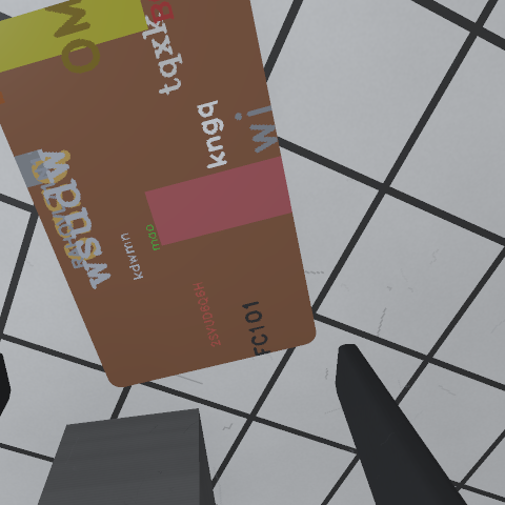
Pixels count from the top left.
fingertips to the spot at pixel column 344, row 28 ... 3 inches
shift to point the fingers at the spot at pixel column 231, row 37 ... right: 1 inch, up: 3 inches
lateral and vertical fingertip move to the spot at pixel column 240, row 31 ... right: 1 inch, up: 3 inches
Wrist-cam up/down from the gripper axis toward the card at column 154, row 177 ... up
